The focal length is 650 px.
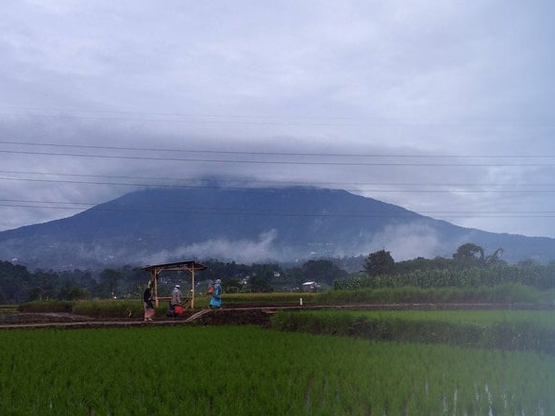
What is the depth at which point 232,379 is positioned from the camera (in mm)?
11793

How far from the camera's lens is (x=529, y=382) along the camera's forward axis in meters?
11.7

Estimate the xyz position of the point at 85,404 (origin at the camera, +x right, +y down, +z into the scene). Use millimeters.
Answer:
(-3044, 3112, 10163)

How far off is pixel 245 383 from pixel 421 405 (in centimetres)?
306

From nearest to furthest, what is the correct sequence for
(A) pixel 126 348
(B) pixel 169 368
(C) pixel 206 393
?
(C) pixel 206 393
(B) pixel 169 368
(A) pixel 126 348

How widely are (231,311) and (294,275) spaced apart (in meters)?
13.7

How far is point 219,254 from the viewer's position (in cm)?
1451

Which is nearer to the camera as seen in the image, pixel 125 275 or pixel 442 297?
pixel 442 297

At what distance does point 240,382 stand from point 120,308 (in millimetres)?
21662

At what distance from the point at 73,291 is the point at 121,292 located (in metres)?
3.27

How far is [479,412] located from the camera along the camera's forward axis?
33.2 feet

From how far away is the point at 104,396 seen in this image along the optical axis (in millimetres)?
10623

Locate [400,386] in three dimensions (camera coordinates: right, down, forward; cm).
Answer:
(209, 305, 1115)

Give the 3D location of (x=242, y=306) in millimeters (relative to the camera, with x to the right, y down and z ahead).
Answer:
(-1689, 4655, 30562)

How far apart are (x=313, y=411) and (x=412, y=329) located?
10069 millimetres

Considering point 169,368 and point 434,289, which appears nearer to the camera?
point 169,368

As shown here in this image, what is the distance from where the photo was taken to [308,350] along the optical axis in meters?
16.5

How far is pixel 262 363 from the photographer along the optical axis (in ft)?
46.5

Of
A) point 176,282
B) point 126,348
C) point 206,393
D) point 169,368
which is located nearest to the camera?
point 206,393

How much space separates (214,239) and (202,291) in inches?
425

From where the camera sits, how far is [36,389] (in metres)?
11.0

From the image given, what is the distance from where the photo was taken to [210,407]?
999cm

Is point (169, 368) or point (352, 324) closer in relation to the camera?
point (169, 368)
